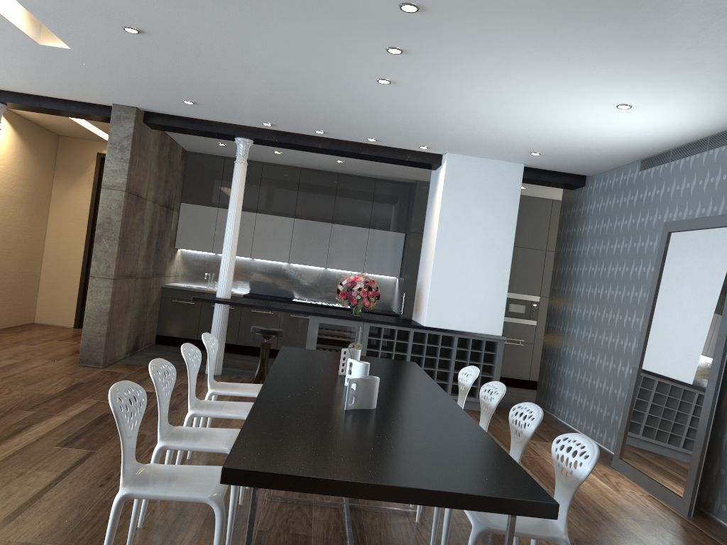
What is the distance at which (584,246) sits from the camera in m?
7.59

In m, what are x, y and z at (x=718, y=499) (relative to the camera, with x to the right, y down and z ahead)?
(2.61, 1.68, 4.64)

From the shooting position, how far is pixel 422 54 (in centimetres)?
432

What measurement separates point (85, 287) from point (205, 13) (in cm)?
713

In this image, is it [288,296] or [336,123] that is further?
[288,296]

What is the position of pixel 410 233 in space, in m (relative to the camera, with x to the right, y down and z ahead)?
(0.72, -0.61, 9.68)

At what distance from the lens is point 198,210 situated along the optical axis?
388 inches

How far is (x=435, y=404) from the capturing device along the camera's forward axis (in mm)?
3772

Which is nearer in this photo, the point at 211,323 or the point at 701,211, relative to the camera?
the point at 701,211

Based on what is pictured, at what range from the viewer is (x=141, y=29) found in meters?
4.55

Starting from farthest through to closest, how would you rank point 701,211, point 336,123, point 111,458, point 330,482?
point 336,123 → point 701,211 → point 111,458 → point 330,482

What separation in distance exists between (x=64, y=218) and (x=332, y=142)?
16.4 ft

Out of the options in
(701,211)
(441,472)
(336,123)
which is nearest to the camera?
(441,472)

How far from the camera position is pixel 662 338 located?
5450mm

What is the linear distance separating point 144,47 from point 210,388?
2718 mm

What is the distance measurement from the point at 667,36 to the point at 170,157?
22.8ft

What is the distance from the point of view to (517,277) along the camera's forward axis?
9780mm

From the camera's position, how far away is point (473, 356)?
779 cm

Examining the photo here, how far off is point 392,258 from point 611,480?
17.7ft

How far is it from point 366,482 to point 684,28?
2.94 metres

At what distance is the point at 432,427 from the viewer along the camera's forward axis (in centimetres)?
317

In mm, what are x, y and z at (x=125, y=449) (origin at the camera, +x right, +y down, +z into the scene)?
(-1020, 759, 2697)

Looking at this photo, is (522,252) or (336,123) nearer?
(336,123)
